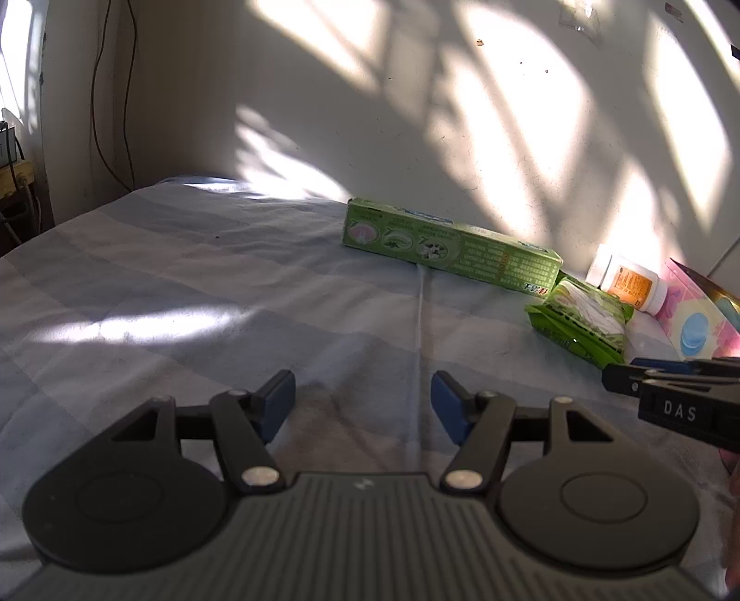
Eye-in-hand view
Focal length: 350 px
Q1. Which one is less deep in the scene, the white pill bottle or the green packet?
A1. The green packet

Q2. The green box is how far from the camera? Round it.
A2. 29 centimeters

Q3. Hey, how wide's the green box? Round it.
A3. 4 centimeters

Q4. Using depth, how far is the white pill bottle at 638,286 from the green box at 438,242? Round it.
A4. 25 centimeters

